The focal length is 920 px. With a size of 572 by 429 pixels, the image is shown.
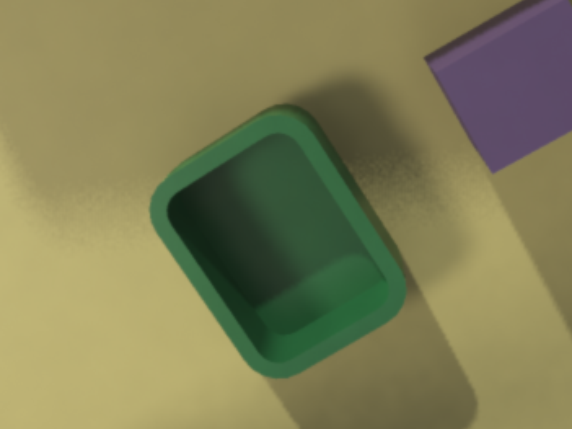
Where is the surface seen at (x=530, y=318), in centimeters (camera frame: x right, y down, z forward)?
(11.1, 4.7, 41.4)

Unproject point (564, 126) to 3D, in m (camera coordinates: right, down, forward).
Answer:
(0.100, -0.032, 0.327)

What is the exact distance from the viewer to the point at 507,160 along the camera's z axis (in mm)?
332

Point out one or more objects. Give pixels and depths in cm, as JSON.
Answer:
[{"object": "block", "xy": [522, 79], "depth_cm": 32.4}, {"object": "tray", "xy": [281, 242], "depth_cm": 41.1}]

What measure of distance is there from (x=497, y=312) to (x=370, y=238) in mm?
80

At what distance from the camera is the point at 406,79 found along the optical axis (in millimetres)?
392

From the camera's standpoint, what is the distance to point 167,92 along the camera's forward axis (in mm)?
401

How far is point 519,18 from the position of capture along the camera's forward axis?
334 millimetres

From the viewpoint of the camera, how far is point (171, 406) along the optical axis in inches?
17.27

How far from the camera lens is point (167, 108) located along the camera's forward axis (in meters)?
0.403

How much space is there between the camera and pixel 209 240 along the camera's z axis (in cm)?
41.3

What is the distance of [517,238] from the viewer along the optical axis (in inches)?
15.96
